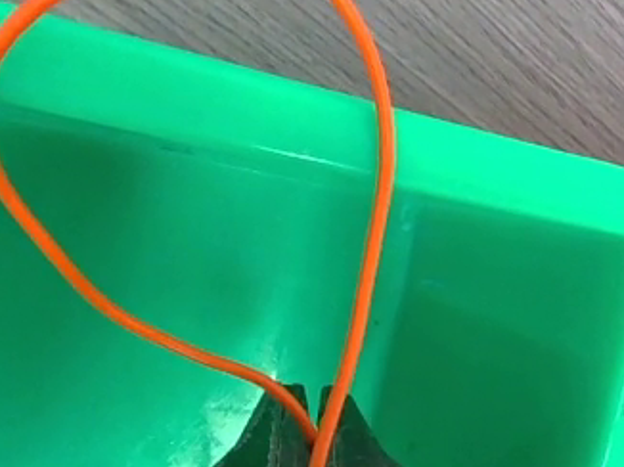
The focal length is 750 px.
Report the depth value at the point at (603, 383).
about 11.8 centimeters
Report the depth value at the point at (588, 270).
about 12.5 centimeters
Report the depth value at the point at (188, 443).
about 17.2 centimeters
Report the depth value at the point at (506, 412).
about 13.9 centimeters
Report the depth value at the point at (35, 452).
about 16.0 centimeters
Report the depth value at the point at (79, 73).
about 8.5 centimeters
